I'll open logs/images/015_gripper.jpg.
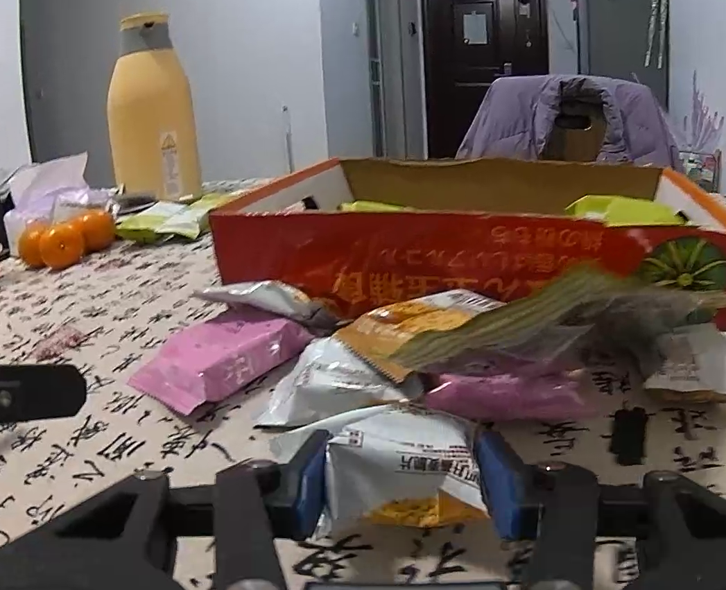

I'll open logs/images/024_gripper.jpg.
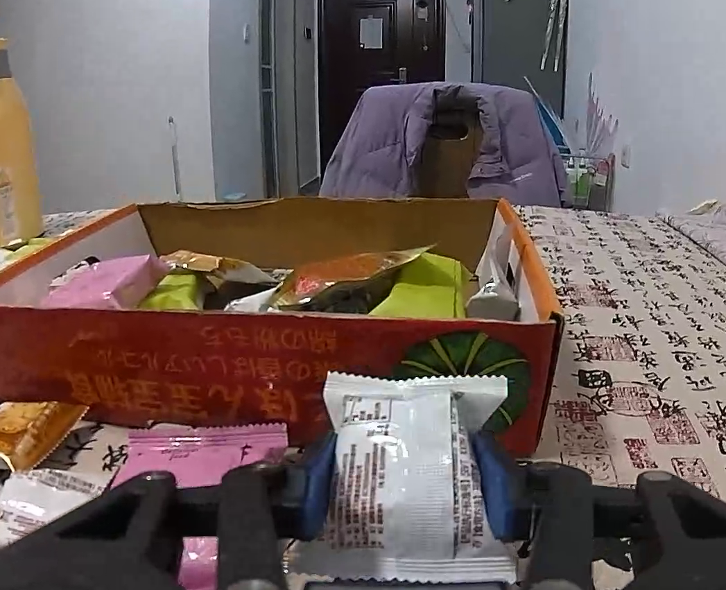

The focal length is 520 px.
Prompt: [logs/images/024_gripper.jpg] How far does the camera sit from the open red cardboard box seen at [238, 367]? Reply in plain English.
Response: The depth of the open red cardboard box seen at [238, 367] is 21.6 centimeters.

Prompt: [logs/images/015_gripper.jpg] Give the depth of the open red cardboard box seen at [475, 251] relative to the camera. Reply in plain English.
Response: From where the picture was taken, the open red cardboard box seen at [475, 251] is about 27.2 centimeters away.

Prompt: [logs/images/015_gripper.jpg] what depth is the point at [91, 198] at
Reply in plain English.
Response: The distance between the lens and the point at [91, 198] is 61.4 centimeters.

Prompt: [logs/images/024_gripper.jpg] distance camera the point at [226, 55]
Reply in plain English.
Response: The z-distance from the camera to the point at [226, 55] is 276.5 centimeters.

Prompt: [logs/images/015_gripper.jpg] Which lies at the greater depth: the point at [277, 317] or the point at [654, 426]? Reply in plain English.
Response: Out of the point at [277, 317] and the point at [654, 426], the one further from the camera is the point at [277, 317].

